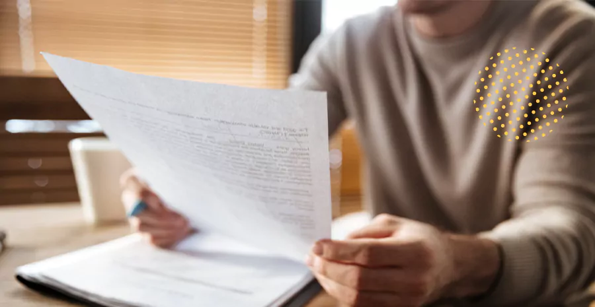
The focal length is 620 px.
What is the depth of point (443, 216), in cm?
73.0
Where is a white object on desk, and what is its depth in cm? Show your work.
Pixel: (98, 178)
Endpoints: (91, 137), (106, 222)
Size in pixels = √((106 − 91)² + (222 − 137)²) = 86 px
Physical size ≈ 9.2 cm
Distance from the camera = focal length × physical size / size in pixels = 620 × 9.2 / 86 = 66.3 cm
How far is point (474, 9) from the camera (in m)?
0.638
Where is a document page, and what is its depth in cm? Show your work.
Pixel: (218, 150)
Endpoints: (43, 55), (329, 206)
Size in pixels = √((329 − 43)² + (206 − 55)²) = 323 px
Physical size ≈ 23.8 cm
Distance from the camera = focal length × physical size / size in pixels = 620 × 23.8 / 323 = 45.7 cm
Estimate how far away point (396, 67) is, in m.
0.724
